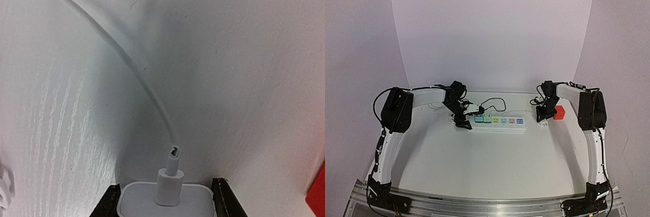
Operator: What distance separates the white charger plug at (165, 213) from the camera? Answer in a sentence.
Robot: The white charger plug at (165, 213) sits 7.5 centimeters from the camera.
